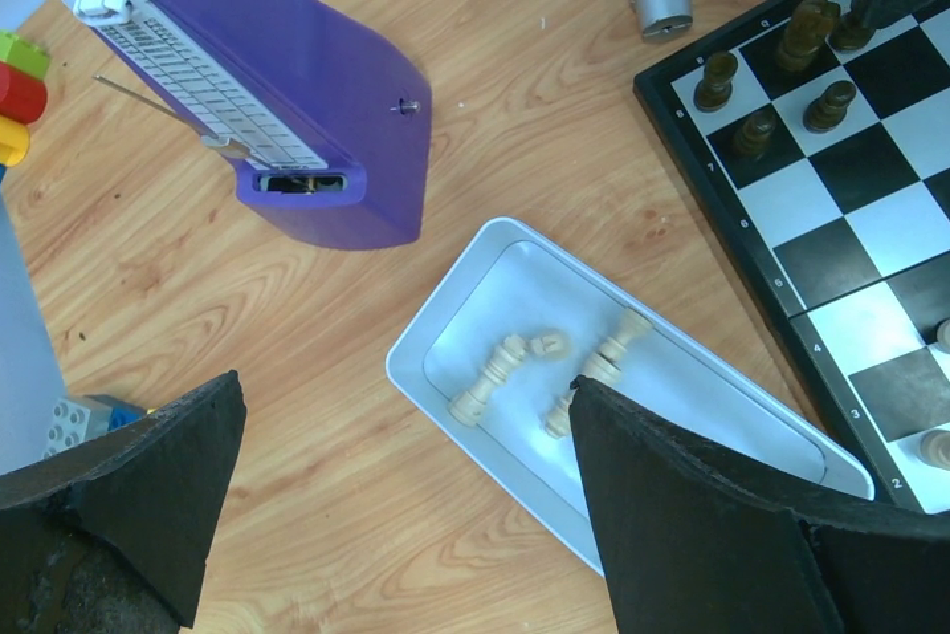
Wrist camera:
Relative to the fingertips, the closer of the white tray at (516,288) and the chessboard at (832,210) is the white tray.
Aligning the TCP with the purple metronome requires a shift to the left.
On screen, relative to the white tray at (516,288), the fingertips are lower.
